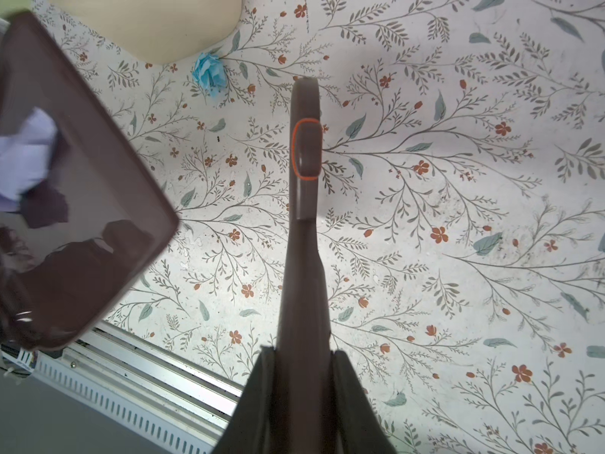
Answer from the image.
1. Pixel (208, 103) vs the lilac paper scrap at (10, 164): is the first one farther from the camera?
yes
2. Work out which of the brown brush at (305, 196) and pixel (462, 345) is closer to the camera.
the brown brush at (305, 196)
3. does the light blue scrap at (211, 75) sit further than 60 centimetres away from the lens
no
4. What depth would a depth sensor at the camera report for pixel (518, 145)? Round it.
27 centimetres
